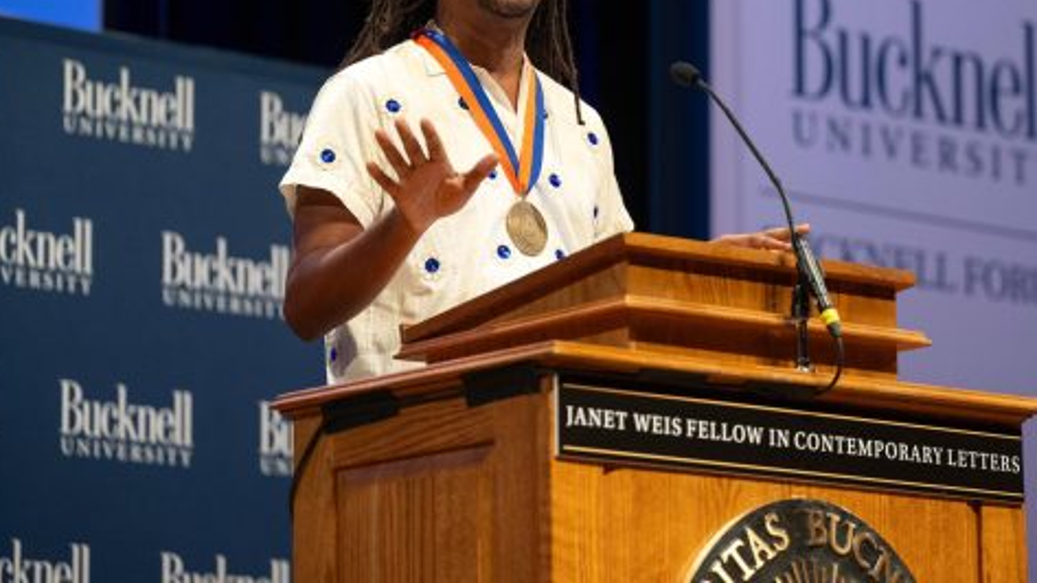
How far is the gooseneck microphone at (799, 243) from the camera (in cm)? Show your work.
Edge pixels: (676, 60), (841, 330)
True span parallel to the image plane: about 29.6 cm
Span in pixels = sqrt((841 - 676)^2 + (330 - 60)^2) = 316 px
Focal length: about 4360 px
Depth = focal length * true span / span in pixels = 4360 * 29.6 / 316 = 408.4 cm
